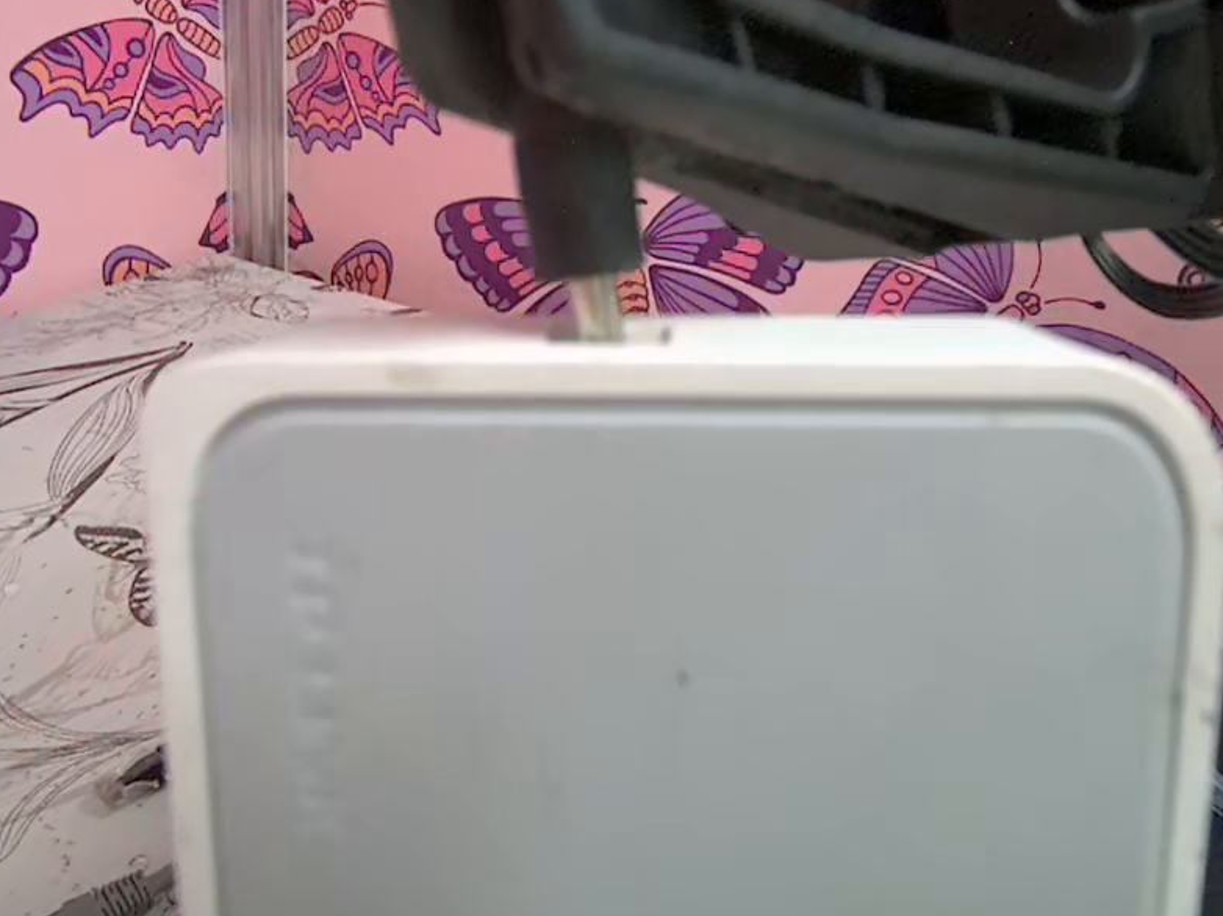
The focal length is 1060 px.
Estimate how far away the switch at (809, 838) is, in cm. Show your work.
True size ≈ 6.9 cm
Edges: (172, 838), (1205, 838)
Size in the image = 1205 - 172 = 1033 px
Depth = focal length * true size / size in the image = 1060 * 6.9 / 1033 = 7.1 cm
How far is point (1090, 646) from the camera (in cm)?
6.8
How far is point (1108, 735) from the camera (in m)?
0.07
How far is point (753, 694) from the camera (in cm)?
6.8
